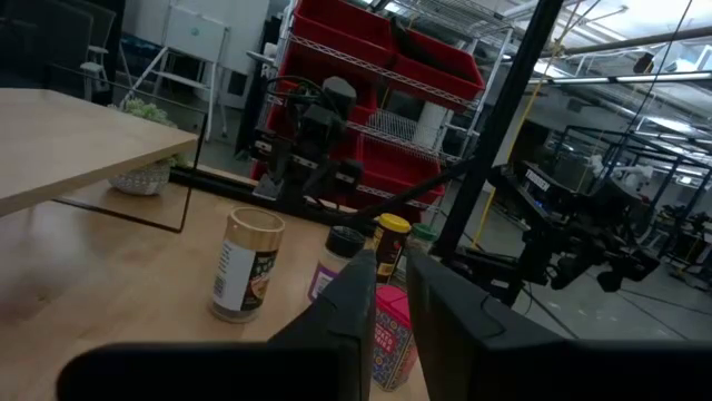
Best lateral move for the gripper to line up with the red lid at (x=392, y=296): right.
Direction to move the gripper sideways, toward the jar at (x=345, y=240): left.
